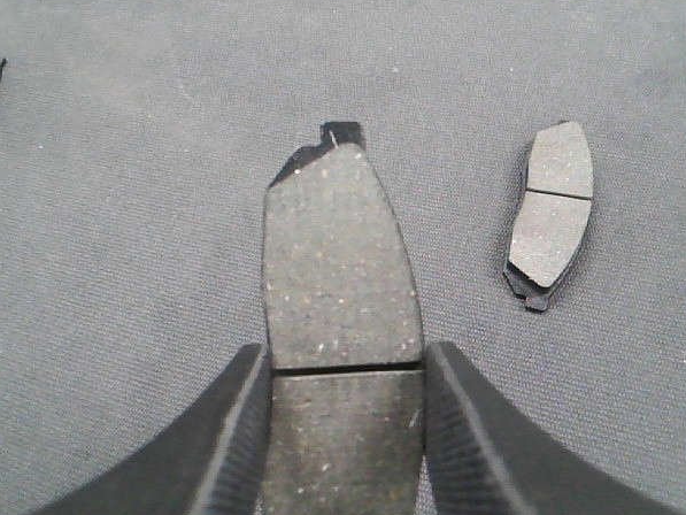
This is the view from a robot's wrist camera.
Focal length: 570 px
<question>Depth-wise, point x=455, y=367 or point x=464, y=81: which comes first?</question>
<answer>point x=455, y=367</answer>
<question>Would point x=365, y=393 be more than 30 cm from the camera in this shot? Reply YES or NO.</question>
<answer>NO</answer>
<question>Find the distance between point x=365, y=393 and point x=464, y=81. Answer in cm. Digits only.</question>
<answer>28.2</answer>
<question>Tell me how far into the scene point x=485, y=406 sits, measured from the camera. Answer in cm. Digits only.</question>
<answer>9.1</answer>
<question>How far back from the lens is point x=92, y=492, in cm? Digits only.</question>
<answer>6.8</answer>
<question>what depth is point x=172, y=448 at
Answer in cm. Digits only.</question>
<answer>7.8</answer>
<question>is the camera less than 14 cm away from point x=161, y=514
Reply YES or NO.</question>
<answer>YES</answer>
